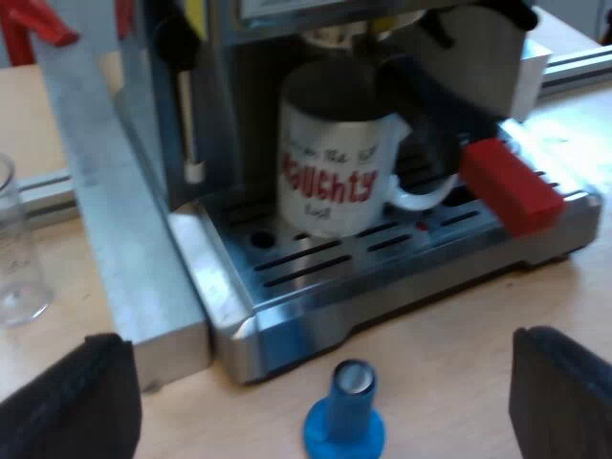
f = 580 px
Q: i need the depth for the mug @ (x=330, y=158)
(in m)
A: 0.356 metres.
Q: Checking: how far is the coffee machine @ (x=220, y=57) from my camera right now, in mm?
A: 359 millimetres.
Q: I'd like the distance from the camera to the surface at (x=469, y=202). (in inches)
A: 17.5 inches.
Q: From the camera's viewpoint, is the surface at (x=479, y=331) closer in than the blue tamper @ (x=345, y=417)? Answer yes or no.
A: No.
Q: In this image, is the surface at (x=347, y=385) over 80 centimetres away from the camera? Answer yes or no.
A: No.
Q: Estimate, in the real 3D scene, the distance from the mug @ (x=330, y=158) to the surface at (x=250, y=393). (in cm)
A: 16.2 centimetres.
